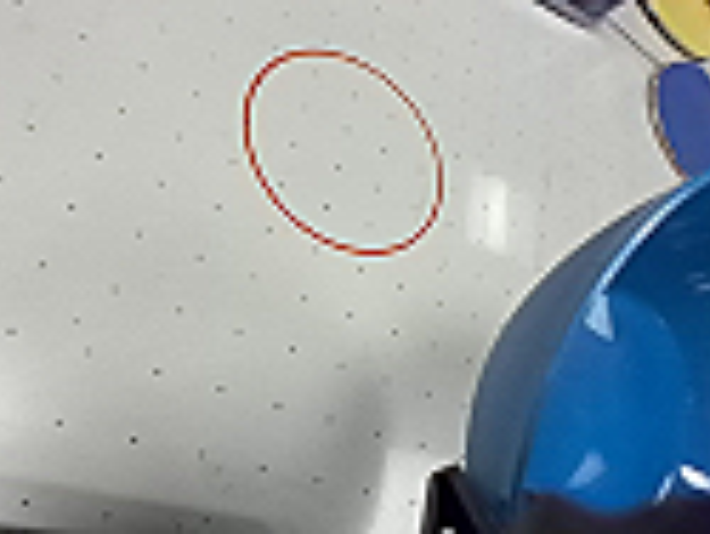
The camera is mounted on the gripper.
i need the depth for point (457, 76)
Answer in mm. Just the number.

358

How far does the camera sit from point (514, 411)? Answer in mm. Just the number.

99

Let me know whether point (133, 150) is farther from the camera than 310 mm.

no

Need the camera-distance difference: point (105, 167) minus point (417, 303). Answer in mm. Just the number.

-57

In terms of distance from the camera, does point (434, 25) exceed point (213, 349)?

yes

